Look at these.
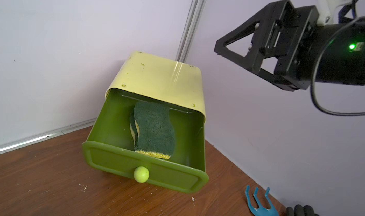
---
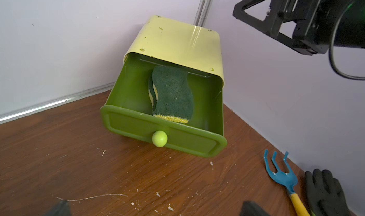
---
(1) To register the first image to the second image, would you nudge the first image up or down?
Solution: up
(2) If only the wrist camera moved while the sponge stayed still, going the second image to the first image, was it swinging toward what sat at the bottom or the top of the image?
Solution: the top
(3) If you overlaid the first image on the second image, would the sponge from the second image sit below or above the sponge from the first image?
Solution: above
